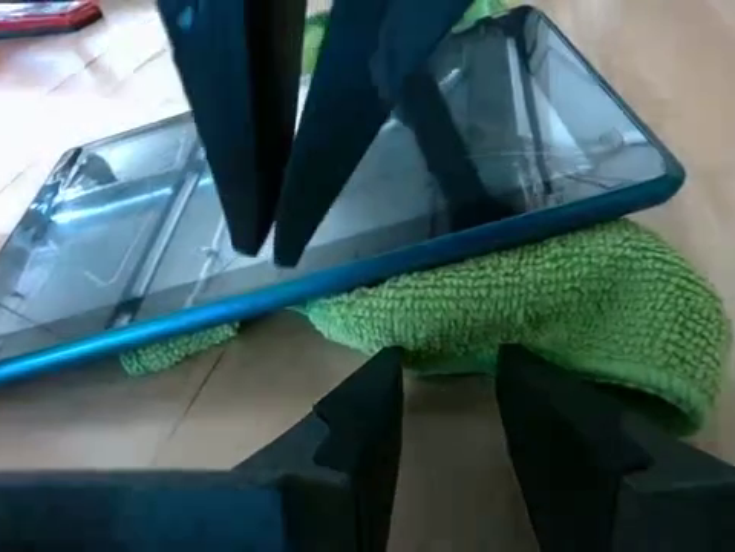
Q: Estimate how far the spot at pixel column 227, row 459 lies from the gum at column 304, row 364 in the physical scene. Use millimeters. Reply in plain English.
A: I can't find the gum in this picture.
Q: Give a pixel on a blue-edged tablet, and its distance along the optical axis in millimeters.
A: column 325, row 261, 126 mm
